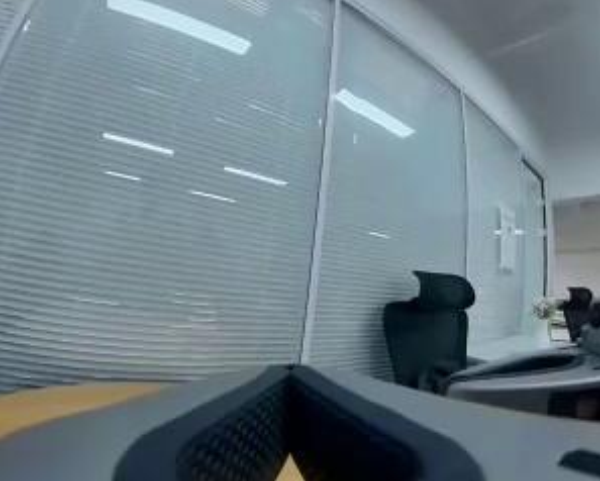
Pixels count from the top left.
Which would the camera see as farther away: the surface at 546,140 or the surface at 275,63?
The surface at 546,140
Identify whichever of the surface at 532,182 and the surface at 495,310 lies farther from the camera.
The surface at 532,182
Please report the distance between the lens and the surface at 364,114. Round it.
1.2 m
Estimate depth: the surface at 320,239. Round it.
1.1 m
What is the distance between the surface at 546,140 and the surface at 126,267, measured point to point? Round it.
4.0 m
